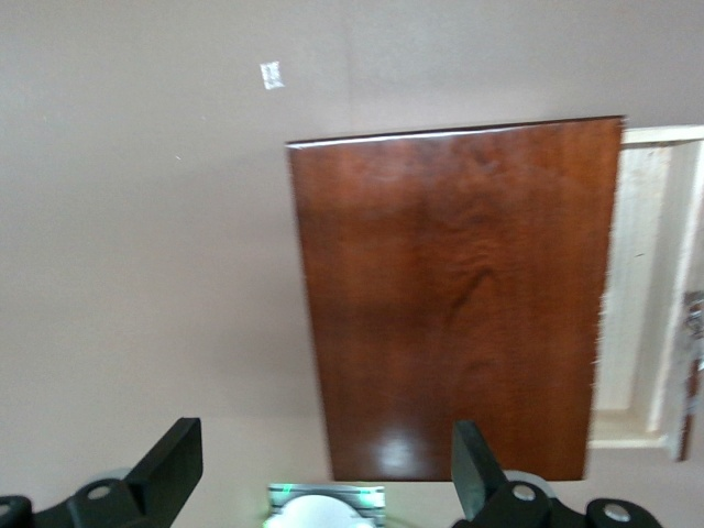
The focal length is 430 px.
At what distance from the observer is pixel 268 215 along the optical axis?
57.6 cm

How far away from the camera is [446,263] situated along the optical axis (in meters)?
0.356

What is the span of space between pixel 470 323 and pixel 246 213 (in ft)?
1.128

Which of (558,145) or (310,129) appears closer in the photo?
(558,145)

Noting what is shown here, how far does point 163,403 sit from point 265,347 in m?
0.212

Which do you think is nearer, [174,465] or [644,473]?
[174,465]

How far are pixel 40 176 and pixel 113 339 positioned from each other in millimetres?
257

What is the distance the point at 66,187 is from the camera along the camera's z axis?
58.7 centimetres

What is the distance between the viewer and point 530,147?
321 millimetres

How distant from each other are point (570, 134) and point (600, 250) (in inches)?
3.78

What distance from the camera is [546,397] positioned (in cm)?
38.9

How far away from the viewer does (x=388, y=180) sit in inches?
13.31

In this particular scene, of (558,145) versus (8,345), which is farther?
(8,345)

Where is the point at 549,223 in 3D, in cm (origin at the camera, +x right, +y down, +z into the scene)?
(15.4, -3.6, 33.8)

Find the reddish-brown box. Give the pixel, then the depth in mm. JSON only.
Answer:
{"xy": [450, 298], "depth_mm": 366}

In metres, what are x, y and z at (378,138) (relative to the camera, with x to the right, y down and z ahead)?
(0.018, -0.101, 0.330)

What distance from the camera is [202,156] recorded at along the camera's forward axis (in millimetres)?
557

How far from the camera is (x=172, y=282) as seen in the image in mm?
620
